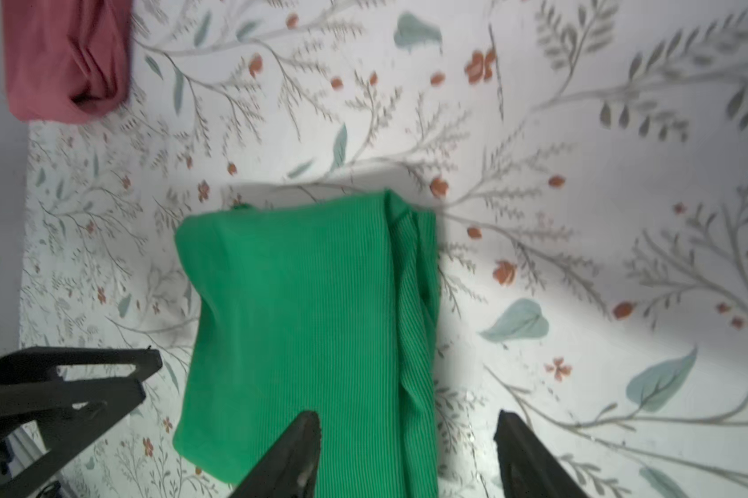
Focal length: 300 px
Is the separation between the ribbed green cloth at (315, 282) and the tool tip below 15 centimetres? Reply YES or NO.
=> YES
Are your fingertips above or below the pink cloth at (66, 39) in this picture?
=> below
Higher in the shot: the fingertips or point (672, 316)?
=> point (672, 316)
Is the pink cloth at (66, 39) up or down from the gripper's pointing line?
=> up
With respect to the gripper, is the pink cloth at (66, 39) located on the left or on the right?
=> left
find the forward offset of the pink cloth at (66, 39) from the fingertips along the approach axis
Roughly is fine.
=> 28 centimetres
